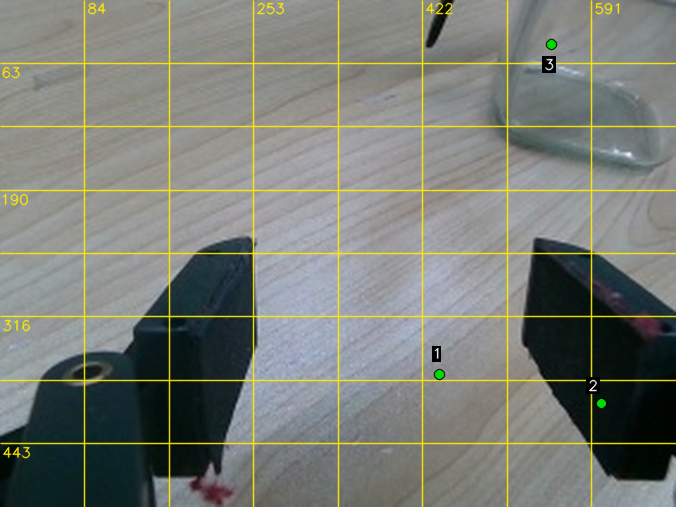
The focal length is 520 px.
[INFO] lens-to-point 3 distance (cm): 17.5
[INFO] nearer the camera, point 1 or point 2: point 2
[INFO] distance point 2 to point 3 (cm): 14.0
